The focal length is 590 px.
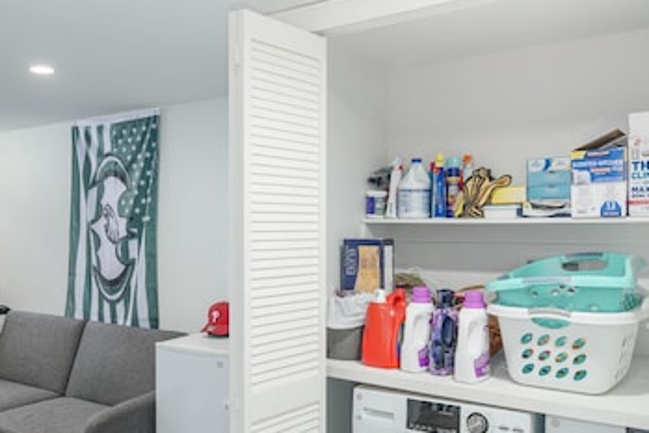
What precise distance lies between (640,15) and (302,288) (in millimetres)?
1558

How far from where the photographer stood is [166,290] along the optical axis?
3.82 m

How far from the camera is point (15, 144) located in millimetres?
4799

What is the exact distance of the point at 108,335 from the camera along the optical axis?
3.70 meters

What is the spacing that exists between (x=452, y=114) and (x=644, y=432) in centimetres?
157

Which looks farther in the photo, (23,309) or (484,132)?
(23,309)

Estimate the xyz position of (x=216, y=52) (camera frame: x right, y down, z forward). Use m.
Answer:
(-0.49, -0.73, 2.74)

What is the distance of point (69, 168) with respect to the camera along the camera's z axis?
4456 millimetres

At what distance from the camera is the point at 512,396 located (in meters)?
1.84

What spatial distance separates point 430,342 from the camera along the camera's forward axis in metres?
2.09

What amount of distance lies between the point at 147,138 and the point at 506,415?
2884mm

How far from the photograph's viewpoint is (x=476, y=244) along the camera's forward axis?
8.77 ft

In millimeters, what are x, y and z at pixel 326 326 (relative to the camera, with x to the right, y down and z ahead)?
(5, 417, 2196)

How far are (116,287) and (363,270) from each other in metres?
2.22

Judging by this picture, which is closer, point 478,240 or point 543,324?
point 543,324

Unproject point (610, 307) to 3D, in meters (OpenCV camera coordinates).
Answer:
(0.85, 0.28, 1.79)

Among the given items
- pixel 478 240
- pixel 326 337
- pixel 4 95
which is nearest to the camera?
pixel 326 337

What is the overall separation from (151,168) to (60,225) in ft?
3.94

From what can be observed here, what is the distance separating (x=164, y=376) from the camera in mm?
2973

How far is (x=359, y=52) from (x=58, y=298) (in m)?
3.17

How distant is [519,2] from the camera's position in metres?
2.10

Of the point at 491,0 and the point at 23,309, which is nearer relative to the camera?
the point at 491,0

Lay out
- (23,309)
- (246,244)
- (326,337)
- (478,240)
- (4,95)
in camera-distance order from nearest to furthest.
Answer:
(246,244), (326,337), (478,240), (4,95), (23,309)
